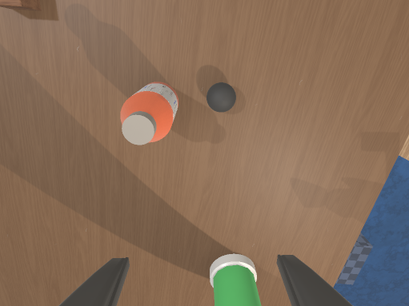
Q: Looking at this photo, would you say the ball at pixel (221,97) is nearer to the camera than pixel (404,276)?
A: yes
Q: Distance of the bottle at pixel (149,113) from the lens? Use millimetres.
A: approx. 225 millimetres
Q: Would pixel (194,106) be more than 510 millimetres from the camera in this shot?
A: no
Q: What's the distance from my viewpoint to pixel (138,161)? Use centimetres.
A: approx. 36.8 centimetres
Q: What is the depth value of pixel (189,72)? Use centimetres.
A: approx. 31.2 centimetres
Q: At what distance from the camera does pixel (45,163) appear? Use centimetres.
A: approx. 36.5 centimetres
